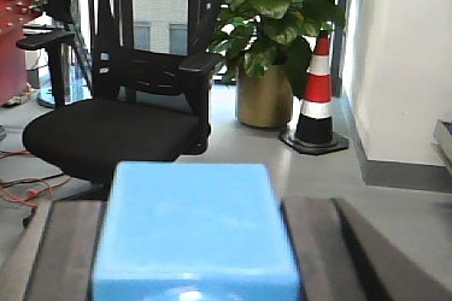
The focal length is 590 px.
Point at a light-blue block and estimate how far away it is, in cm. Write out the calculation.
Pixel: (195, 275)
Endpoints: (93, 276), (298, 276)
Span in pixels = 298 - 93 = 205 px
True span ≈ 2.8 cm
Depth = focal length × true span / span in pixels = 590 × 2.8 / 205 = 8.1 cm
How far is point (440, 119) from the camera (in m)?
2.016
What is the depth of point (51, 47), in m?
1.962
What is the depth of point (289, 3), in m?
2.362
